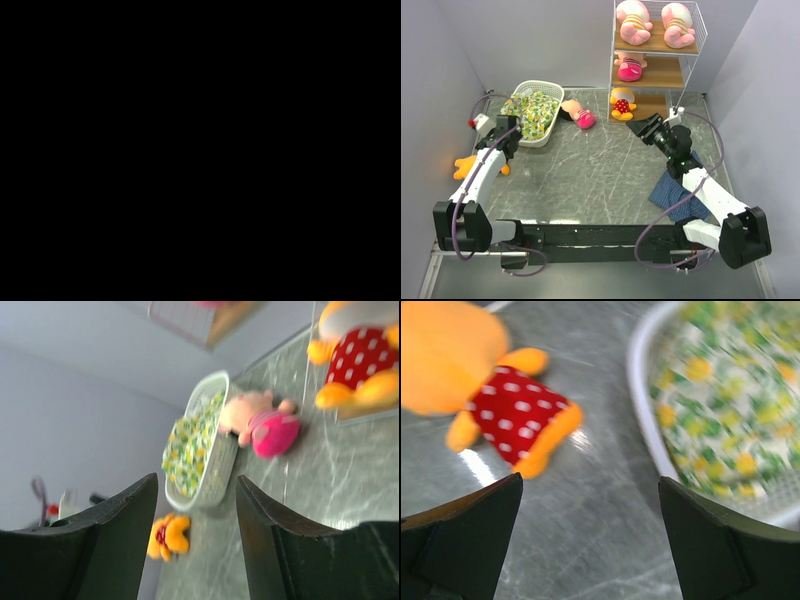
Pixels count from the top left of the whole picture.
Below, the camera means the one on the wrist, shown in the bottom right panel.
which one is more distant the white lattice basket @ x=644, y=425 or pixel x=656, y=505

Pixel x=656, y=505

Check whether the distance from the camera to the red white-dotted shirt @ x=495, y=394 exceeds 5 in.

Yes

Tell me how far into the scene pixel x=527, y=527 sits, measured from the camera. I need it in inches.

~11.1 in

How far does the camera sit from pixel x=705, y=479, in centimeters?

~29.2 cm

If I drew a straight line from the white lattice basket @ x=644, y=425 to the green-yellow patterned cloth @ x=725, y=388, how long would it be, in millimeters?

~86 mm

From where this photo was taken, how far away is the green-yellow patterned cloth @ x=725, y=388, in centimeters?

~22.6 cm

